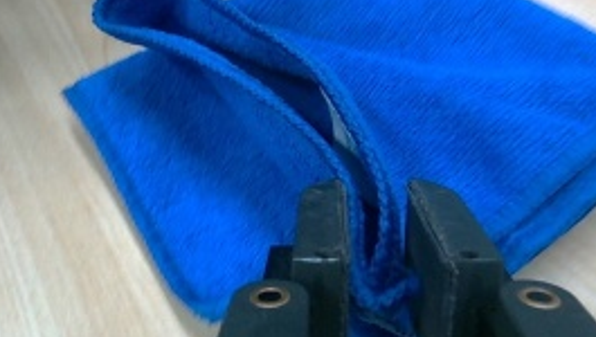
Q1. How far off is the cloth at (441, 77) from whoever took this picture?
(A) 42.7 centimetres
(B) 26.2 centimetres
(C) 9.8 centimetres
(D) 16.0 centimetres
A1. D

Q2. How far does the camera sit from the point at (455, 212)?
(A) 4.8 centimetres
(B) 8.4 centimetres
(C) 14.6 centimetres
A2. B

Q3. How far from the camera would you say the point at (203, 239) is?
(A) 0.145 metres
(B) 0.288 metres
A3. A

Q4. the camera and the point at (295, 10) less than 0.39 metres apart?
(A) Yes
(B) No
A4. A

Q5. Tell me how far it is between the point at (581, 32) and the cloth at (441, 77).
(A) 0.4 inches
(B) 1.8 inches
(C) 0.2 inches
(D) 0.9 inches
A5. B

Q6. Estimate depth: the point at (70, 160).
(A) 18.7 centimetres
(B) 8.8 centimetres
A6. A

